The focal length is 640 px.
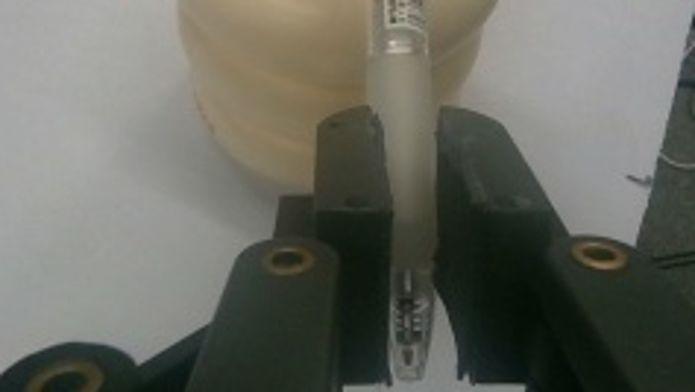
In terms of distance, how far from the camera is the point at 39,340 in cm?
21.1

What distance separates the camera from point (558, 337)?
0.071m

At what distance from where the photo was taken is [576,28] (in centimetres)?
29.3

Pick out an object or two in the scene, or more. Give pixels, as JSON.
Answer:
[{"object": "clear pen", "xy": [397, 51]}]

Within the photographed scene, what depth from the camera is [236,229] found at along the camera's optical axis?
0.234 m

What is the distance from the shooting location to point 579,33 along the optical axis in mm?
291

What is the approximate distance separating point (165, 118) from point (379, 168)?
180 mm

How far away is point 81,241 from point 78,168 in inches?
1.19

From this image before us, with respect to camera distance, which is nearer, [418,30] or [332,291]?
[332,291]

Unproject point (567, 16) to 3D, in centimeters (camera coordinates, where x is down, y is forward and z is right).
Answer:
(-8.6, 29.6, 10.4)

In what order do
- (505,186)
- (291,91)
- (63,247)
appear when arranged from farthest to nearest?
1. (63,247)
2. (291,91)
3. (505,186)

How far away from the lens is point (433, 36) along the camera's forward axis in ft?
0.555

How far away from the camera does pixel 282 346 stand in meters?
0.063

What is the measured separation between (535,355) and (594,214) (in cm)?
18.5

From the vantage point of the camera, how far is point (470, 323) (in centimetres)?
8.4

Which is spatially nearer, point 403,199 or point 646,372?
point 646,372

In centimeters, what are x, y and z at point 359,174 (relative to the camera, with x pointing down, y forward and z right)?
(-0.3, 9.0, 0.2)

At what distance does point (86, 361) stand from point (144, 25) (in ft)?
0.774
